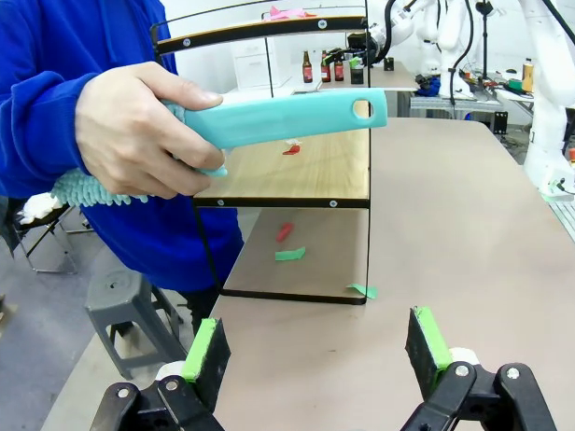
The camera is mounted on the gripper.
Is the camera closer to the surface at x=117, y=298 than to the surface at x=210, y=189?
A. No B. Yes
A

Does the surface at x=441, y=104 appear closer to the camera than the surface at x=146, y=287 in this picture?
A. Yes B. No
B

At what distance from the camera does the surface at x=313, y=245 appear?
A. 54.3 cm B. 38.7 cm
A

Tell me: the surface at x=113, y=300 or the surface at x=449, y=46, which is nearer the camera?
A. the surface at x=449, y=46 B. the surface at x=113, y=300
B

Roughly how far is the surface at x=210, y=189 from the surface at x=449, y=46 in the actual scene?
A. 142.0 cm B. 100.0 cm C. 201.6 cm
C

